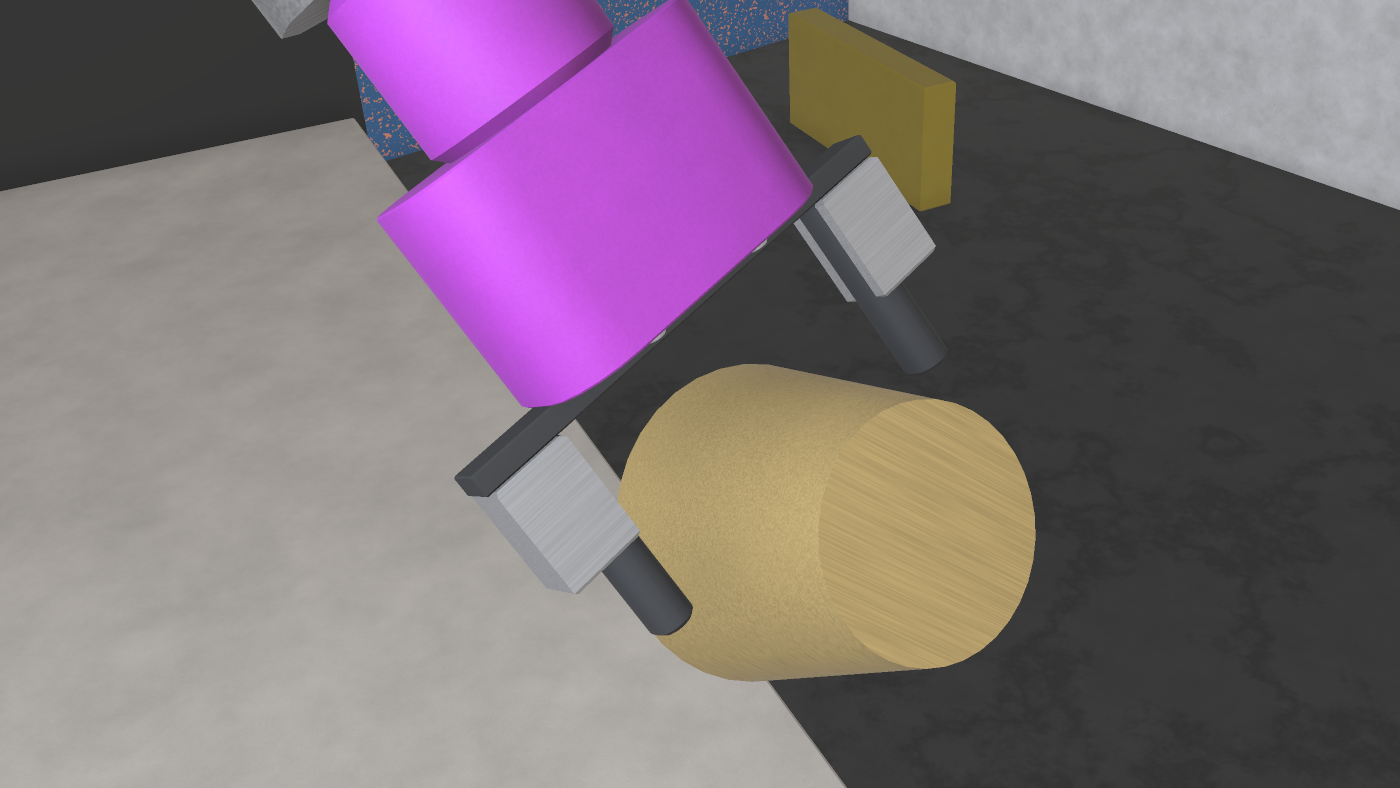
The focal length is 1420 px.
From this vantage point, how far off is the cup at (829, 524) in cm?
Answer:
30.7 cm
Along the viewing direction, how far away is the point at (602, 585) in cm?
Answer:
85.5 cm
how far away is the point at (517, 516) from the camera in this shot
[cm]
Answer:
30.6 cm
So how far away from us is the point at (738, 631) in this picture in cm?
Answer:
34.1 cm
